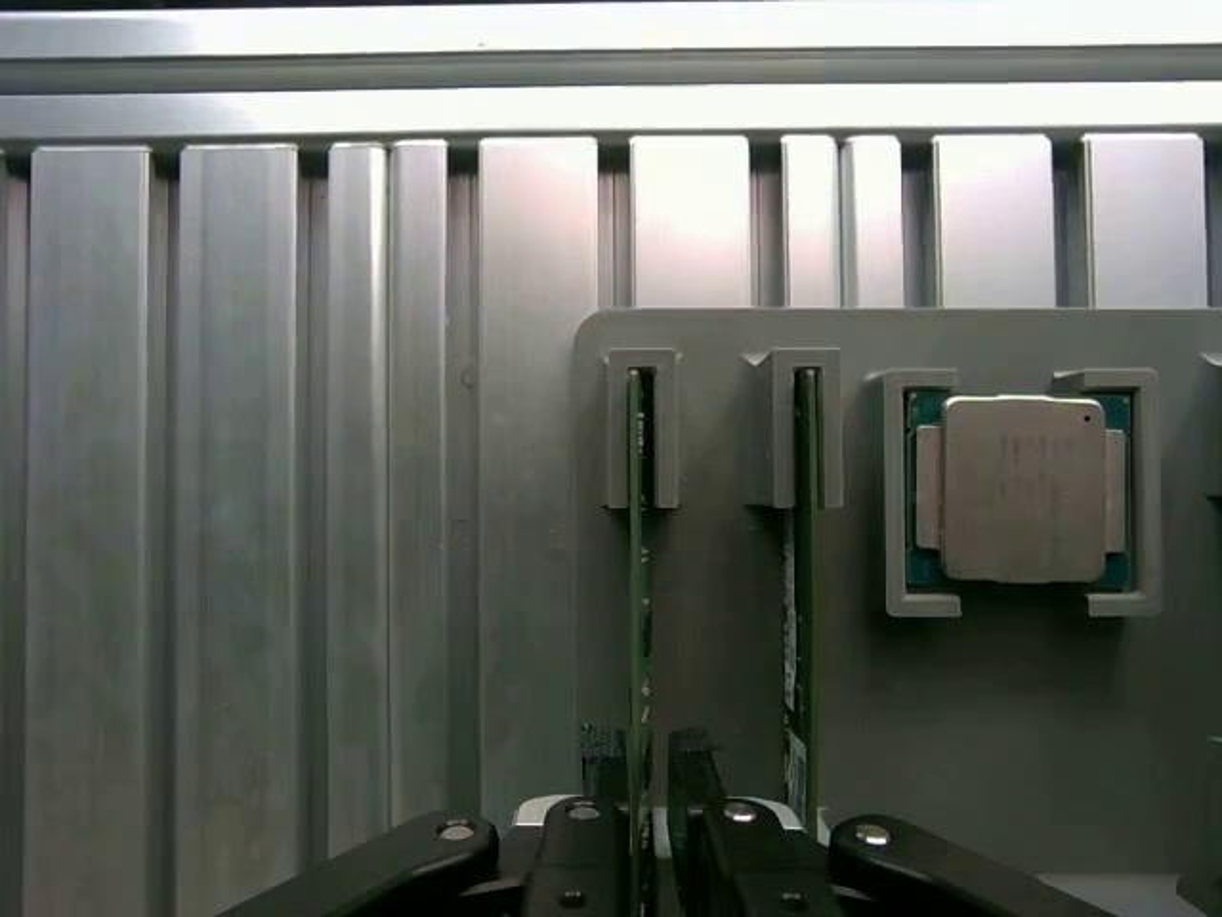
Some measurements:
Input: What's the minimum gripper opening that fits around the square metal-capped processor in mm? Roughly is fine.
Output: 37 mm
Input: From where this photo was taken, how far away is the square metal-capped processor in mm? Roughly is fine.
Output: 172 mm
